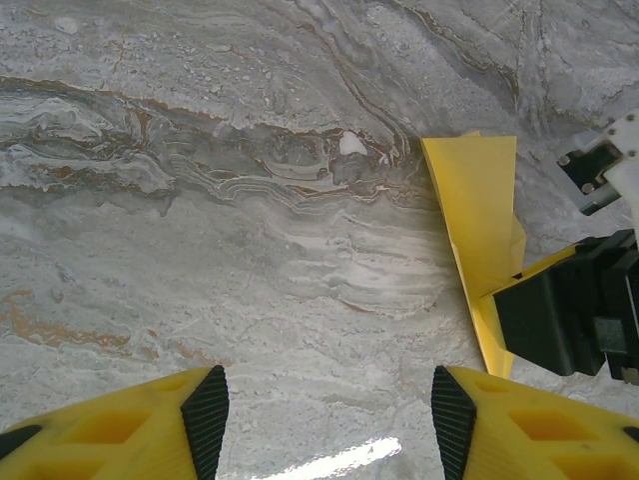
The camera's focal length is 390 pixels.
**Which is the far one, the point at (101, 249) or the plane near (474, 200)? Answer in a sentence.**
Of the point at (101, 249) and the plane near (474, 200), the camera is farther from the plane near (474, 200).

**For this image, determine the depth of the point at (460, 83). Give it in millimeters. Answer in a sentence.**
Seen from the camera, the point at (460, 83) lies at a depth of 337 millimeters.

**quick check: the point at (348, 249) or the point at (371, 20) closer to cam? Answer in a sentence.**
Of the point at (348, 249) and the point at (371, 20), the camera is closer to the point at (348, 249).

**Range to the point at (148, 398)? Give it in millimeters. Answer in a sentence.**
The point at (148, 398) appears at a camera distance of 72 millimeters.

